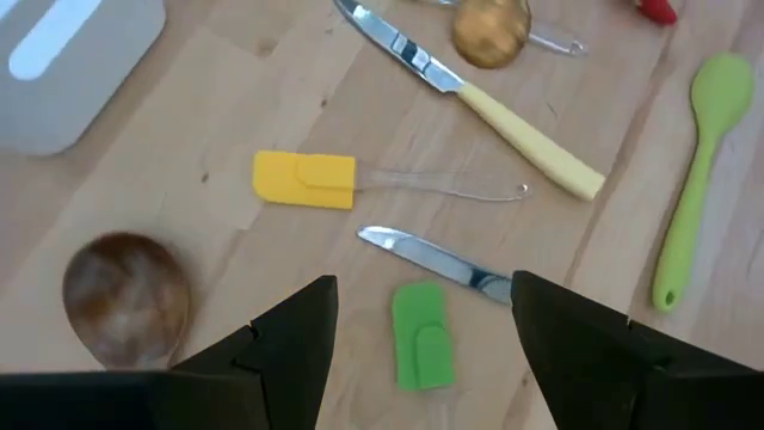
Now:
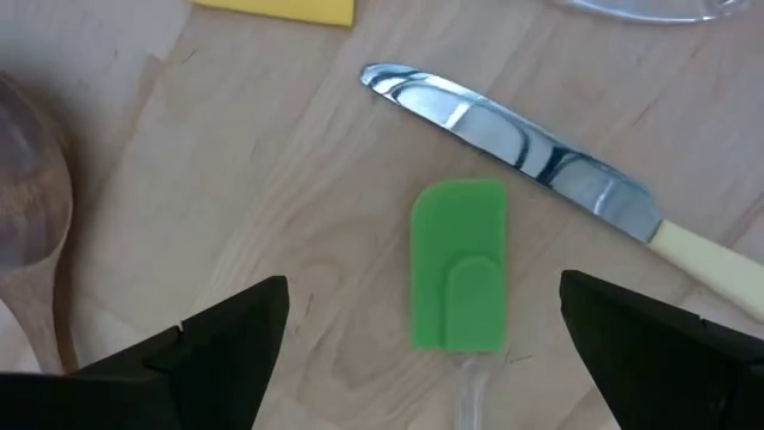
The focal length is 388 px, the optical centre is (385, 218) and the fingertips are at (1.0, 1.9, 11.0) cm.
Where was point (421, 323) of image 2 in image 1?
[404, 372]
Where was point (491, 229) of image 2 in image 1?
[436, 311]
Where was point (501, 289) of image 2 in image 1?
[447, 346]
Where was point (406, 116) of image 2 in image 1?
[383, 252]
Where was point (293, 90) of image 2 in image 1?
[321, 242]
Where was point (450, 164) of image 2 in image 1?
[409, 276]
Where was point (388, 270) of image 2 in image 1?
[382, 343]
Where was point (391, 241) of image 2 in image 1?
[381, 325]
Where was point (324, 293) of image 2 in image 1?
[342, 363]
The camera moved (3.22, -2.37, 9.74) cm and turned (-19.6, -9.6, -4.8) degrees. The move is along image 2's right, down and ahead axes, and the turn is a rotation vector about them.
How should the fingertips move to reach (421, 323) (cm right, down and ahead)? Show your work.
Same point in image 1: (404, 372)
Lens distortion: small
Corrected for the turn = (404, 372) rotated by (19.6, 9.6, 4.8) degrees = (460, 237)
Shift in y = 237 − 323 = -86 px
Pixels from centre = 237 − 218 = 19 px
Depth = (focal length × move down − pixels from centre × move ahead) ÷ shift = (388 × (-2.37) − 19 × 9.74) ÷ (-86) = (-919.56 − 185.06) ÷ (-86) = -1104.62 ÷ (-86) = 12.8 cm
Right of the camera = (x − centre x) × depth ÷ focal length = (421 − 385) × 12.8 ÷ 388 = 1.2 cm
Down from the camera = (y − centre y) × depth ÷ focal length = (323 − 218) × 12.8 ÷ 388 = 3.5 cm
From the fingertips = (right, down, depth) − fingertips = (1.2, 3.5, 12.8) − (1.0, 1.9, 11.0) = (0.2, 1.6, 1.8) cm
Would closing now pinch that exact spot? no
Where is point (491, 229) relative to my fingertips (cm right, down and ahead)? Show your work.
Same point in image 1: (436, 311)
Lens distortion: small
Corrected for the turn = (436, 311) rotated by (19.6, 9.6, 4.8) degrees = (500, 184)
Shift in y = 184 − 229 = -45 px
Pixels from centre = 184 − 218 = -34 px
Depth = (focal length × move down − pixels from centre × move ahead) ÷ shift = (388 × (-2.37) − (-34) × 9.74) ÷ (-45) = (-919.56 − (-331.16)) ÷ (-45) = -588.4 ÷ (-45) = 13.1 cm
Right of the camera = (x − centre x) × depth ÷ focal length = (491 − 385) × 13.1 ÷ 388 = 3.6 cm
Down from the camera = (y − centre y) × depth ÷ focal length = (229 − 218) × 13.1 ÷ 388 = 0.4 cm
From the fingertips = (right, down, depth) − fingertips = (3.6, 0.4, 13.1) − (1.0, 1.9, 11.0) = (2.6, -1.5, 2.1) cm
Would closing now pinch that exact spot? no
